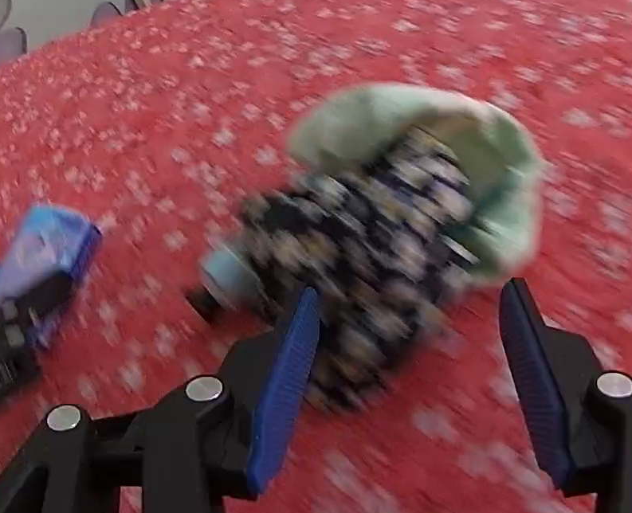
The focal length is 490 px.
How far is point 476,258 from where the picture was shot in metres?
0.155

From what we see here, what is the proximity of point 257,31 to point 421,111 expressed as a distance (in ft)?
0.721

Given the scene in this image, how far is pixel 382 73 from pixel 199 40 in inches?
6.67

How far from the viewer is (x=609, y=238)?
15.3 cm

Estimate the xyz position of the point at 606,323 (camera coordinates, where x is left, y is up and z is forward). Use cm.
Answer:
(-9.2, -2.5, 13.9)

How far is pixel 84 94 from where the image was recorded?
360 millimetres

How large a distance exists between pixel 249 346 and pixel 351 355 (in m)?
0.042

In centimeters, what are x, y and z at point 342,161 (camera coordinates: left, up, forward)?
(-0.8, 3.0, 15.2)

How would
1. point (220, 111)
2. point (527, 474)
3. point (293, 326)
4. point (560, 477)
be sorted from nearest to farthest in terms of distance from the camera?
point (560, 477) < point (293, 326) < point (527, 474) < point (220, 111)

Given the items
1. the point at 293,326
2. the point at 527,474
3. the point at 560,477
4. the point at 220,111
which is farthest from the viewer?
the point at 220,111

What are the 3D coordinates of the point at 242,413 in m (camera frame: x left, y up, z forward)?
(0.013, -0.027, 0.081)

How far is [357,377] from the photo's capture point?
136 mm

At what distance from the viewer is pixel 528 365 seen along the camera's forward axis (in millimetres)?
86

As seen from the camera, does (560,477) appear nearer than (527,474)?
Yes

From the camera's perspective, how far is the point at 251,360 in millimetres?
94

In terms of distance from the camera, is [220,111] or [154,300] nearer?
[154,300]

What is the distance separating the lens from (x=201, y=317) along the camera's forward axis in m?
0.197

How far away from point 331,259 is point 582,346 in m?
0.068

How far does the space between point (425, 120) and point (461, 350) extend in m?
0.075

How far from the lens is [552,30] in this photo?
0.221m

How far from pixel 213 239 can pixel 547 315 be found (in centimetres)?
14.2

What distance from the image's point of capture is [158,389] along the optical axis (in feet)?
0.606

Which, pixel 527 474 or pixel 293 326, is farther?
pixel 527 474
